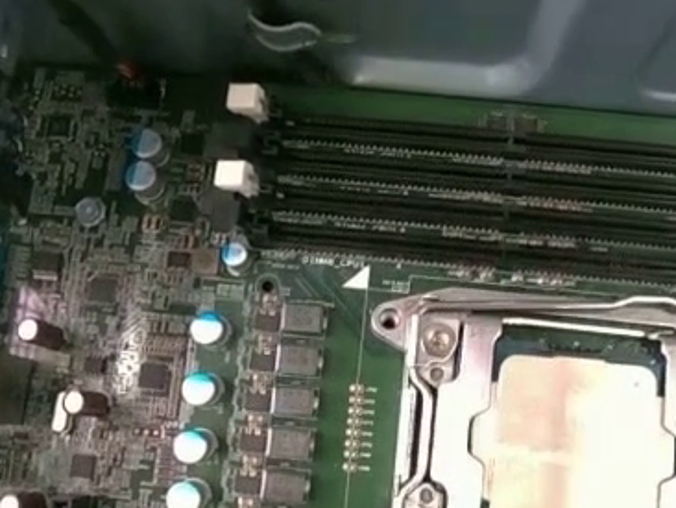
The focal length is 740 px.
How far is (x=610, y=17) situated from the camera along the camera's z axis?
16.2 cm

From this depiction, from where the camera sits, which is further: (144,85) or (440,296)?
(144,85)

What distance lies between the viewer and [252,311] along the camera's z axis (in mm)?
189

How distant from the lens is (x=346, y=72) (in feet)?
0.664

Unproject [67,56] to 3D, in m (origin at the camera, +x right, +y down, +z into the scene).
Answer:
(-0.073, -0.053, 0.206)

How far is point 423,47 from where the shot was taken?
7.50 inches

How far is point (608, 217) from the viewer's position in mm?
187

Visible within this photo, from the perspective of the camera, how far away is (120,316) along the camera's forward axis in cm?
19.1

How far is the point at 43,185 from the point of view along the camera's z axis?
202 millimetres

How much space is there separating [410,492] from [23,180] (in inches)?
5.08

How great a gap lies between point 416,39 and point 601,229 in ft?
0.221

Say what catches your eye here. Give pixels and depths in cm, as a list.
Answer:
- metal retention bracket (425, 422): 17.5 cm
- green motherboard (139, 239): 19.6 cm
- cpu (575, 444): 16.9 cm

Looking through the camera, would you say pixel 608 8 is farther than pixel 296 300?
No

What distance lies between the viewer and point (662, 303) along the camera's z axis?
0.182m

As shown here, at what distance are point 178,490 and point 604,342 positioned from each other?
11.0 centimetres

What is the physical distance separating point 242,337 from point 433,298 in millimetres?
50

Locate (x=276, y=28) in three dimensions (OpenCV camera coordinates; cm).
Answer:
(-1.5, -5.4, 18.3)

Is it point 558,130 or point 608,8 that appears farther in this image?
point 558,130
